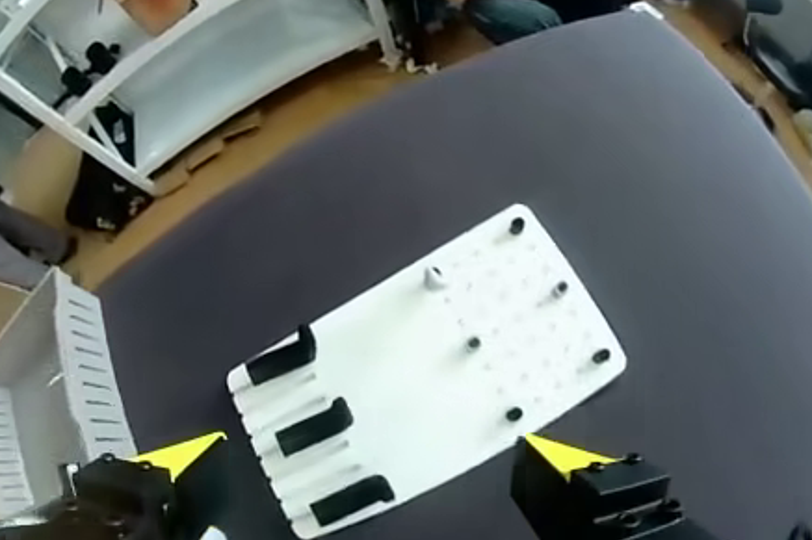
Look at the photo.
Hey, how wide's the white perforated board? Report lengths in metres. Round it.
0.16
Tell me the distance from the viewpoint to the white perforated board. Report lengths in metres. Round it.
0.29
